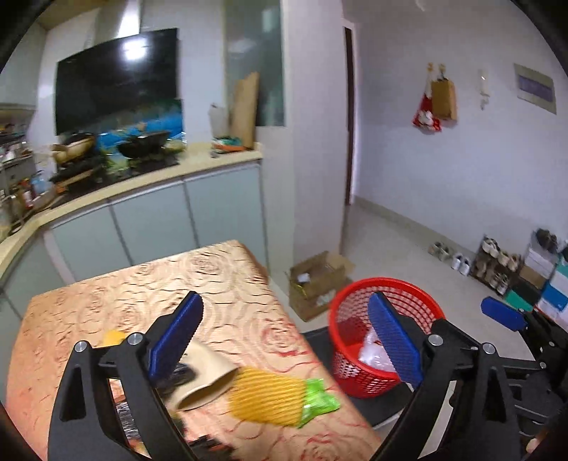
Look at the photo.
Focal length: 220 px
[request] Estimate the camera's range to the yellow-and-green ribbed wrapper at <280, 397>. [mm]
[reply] Around 171 mm
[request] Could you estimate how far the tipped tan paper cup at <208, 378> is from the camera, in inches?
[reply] Around 7.1 in
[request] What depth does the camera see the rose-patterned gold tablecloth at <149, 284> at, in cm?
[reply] Around 36.2 cm
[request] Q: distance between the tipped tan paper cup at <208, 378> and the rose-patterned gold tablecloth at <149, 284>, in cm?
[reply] Around 26.3 cm
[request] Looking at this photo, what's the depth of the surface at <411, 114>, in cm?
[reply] Around 144.9 cm
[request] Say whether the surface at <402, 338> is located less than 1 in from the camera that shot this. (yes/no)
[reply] No
